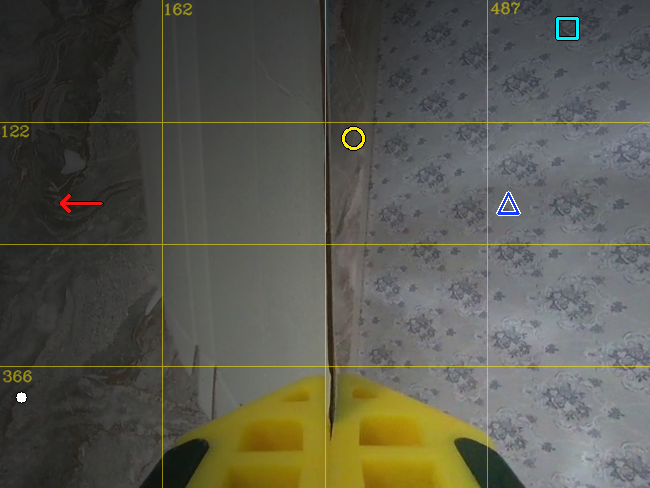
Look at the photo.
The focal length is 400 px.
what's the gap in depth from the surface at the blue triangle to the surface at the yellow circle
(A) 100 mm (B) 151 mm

A

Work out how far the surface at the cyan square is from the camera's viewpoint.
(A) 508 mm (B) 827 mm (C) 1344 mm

A

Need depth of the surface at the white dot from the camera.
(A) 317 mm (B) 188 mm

A

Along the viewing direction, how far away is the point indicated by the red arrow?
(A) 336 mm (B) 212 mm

A

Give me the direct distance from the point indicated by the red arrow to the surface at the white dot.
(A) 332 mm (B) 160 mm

B

